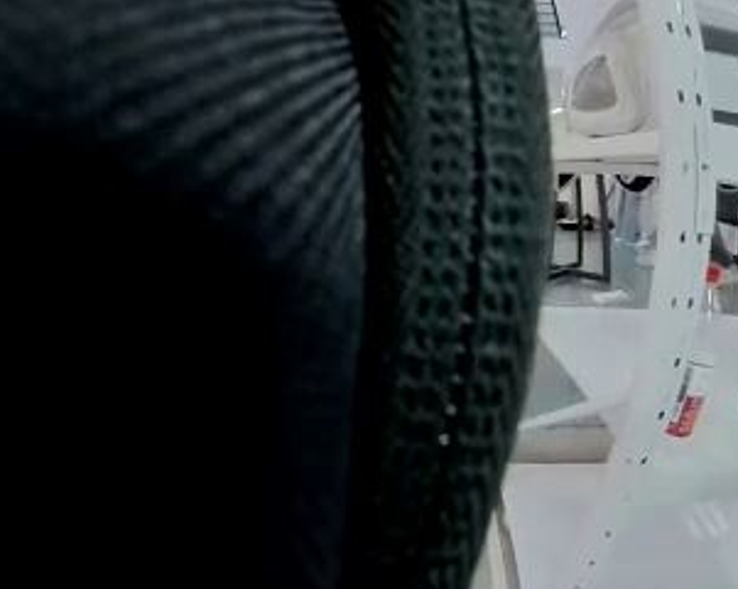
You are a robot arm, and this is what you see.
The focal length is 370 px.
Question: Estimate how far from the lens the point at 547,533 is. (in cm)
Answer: 86.4

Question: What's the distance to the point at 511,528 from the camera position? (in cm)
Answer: 89.0

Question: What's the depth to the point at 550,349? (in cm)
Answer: 78.7

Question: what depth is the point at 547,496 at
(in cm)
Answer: 98.8

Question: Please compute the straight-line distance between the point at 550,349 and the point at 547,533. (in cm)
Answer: 49.8

